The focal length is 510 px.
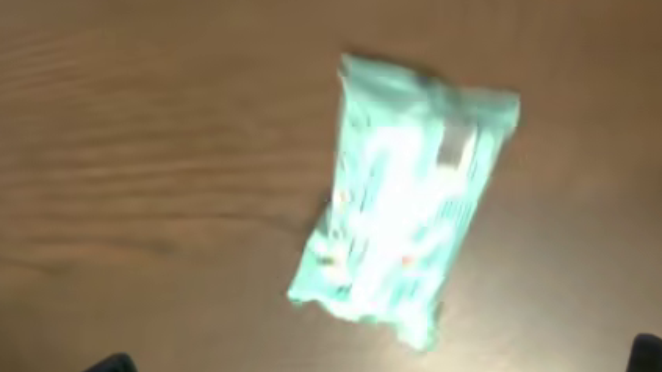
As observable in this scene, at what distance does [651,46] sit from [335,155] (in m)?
0.162

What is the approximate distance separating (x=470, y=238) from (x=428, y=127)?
0.208 feet

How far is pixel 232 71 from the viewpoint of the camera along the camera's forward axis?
11.26 inches

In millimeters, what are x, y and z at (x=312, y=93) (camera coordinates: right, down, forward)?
(-9, -49, 275)

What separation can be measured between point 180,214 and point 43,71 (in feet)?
0.394

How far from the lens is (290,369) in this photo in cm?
30.9

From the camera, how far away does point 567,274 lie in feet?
0.830

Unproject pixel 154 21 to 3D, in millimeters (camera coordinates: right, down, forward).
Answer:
(-97, -92, 294)

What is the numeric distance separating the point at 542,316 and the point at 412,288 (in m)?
0.071

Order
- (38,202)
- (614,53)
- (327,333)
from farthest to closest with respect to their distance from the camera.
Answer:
1. (38,202)
2. (327,333)
3. (614,53)

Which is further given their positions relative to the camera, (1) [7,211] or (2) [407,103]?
(1) [7,211]

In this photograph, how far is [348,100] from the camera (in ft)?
0.880

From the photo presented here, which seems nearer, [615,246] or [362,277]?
[615,246]

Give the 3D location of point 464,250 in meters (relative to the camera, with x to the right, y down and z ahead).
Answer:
(0.072, 0.035, 0.266)

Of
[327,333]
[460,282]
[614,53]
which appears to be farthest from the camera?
[327,333]

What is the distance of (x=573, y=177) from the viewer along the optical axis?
0.244 metres

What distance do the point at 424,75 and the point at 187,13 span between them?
13.5 cm

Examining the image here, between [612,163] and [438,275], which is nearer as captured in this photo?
[612,163]

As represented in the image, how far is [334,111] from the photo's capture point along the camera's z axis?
0.897 ft

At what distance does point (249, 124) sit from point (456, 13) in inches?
4.90

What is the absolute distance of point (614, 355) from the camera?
0.253 m

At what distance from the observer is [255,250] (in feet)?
0.988

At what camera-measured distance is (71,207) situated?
333 mm
